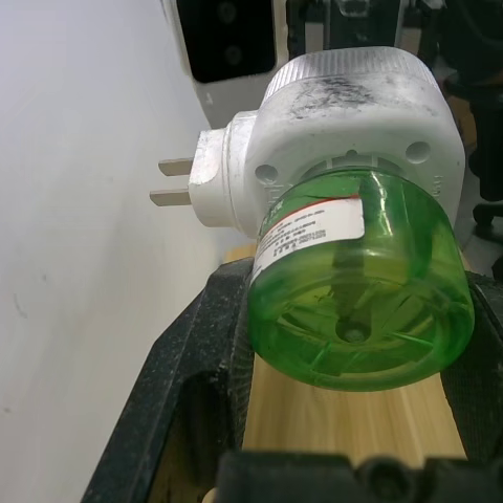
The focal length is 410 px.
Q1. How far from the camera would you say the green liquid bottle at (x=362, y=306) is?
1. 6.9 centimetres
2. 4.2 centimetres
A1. 1. 6.9 centimetres

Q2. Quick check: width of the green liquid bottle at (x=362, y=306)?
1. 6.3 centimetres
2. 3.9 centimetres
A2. 2. 3.9 centimetres

